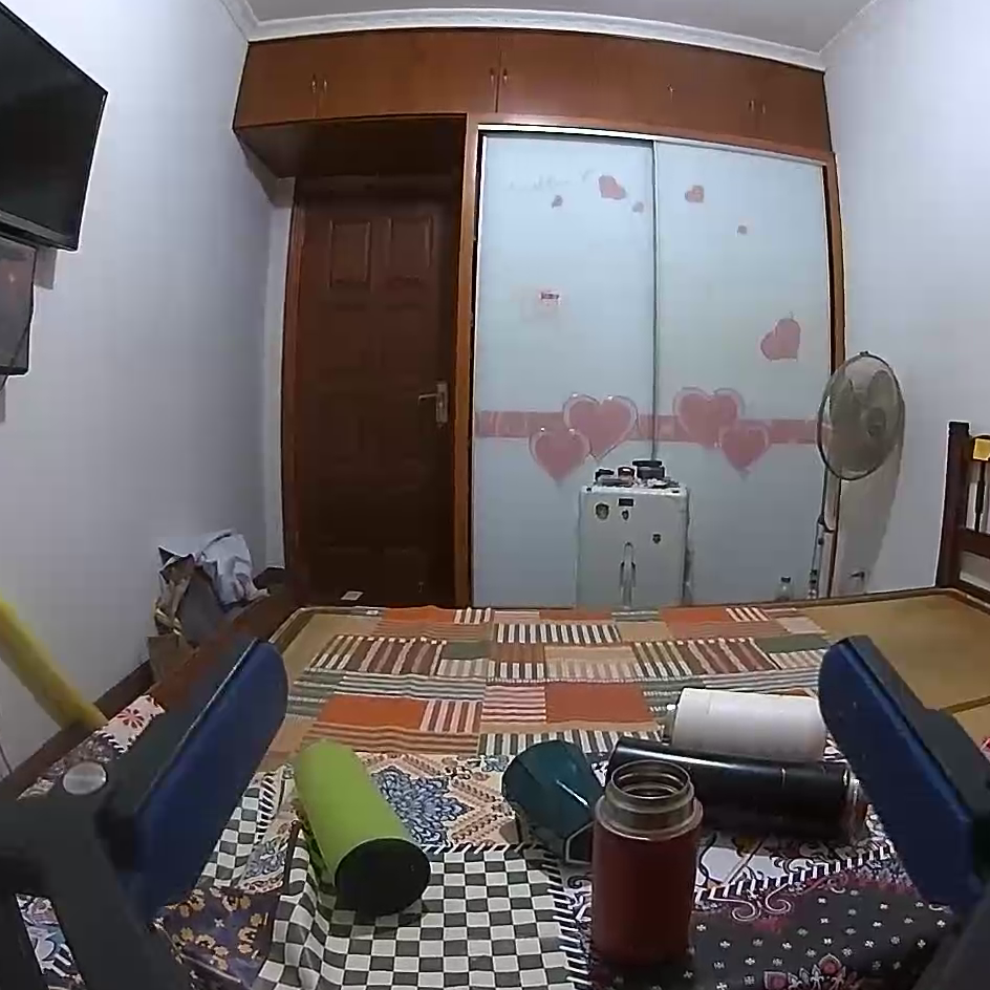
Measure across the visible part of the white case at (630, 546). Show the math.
Physical size ≈ 36.8 cm
Edges: (577, 546), (686, 548)
Apparent size = √((686 − 577)² + (548 − 546)²) = 109 px
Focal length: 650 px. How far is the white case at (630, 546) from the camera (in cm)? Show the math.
Distance from the camera = focal length × physical size ÷ apparent size = 650 × 36.8 ÷ 109 = 219.4 cm
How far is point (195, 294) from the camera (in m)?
2.115
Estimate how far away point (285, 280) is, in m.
2.922
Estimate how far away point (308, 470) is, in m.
2.992
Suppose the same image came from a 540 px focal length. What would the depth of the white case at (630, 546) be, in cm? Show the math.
Distance from the camera = focal length × physical size ÷ apparent size = 540 × 36.8 ÷ 109 = 182.3 cm
